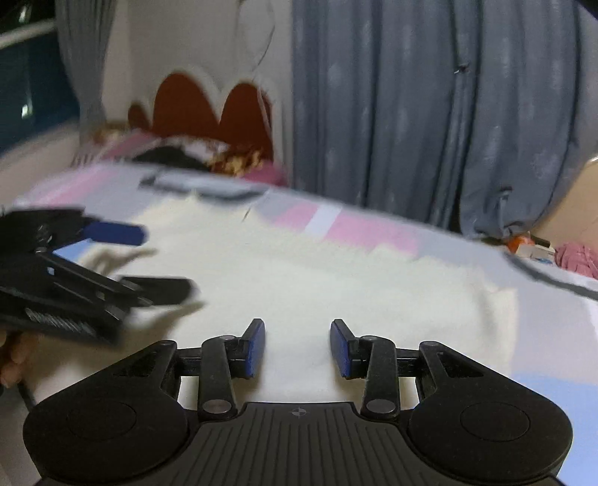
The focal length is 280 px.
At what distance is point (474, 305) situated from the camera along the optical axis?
18.8 centimetres

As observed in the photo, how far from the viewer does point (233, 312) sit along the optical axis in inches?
7.62

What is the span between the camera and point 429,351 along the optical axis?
0.080 metres

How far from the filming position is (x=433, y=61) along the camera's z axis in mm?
766

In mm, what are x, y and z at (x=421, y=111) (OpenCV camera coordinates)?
(486, -580, 901)

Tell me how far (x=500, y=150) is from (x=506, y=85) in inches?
10.26

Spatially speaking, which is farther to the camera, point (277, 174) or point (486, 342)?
point (277, 174)

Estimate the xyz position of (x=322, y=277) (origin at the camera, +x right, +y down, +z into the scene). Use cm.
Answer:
(2.0, 1.6, 22.6)

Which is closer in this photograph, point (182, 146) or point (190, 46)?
point (182, 146)

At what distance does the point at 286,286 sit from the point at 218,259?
7.3 cm

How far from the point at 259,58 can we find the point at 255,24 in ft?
0.701

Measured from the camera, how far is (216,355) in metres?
0.081

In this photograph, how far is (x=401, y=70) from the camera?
82.4 centimetres

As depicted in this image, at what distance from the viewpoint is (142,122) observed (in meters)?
1.601

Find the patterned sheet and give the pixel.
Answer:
[553, 322]

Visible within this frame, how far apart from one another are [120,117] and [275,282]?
7.328 feet

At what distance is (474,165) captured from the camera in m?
0.856

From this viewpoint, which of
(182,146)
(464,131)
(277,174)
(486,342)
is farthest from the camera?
(277,174)
